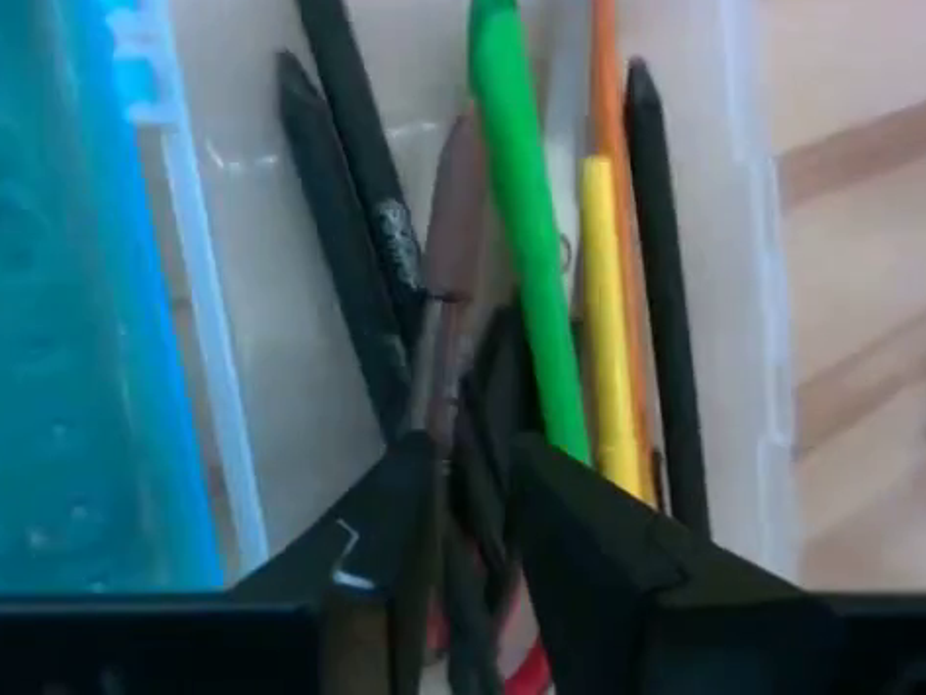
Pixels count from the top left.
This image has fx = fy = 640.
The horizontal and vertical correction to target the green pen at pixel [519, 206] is 1.3 cm to the right and 3.7 cm up.
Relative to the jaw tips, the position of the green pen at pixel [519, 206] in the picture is higher.
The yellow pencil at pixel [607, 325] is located 6.9 cm from the end effector's fingertips.
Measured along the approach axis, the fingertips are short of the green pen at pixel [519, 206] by 4.7 cm.
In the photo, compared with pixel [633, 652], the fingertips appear higher.
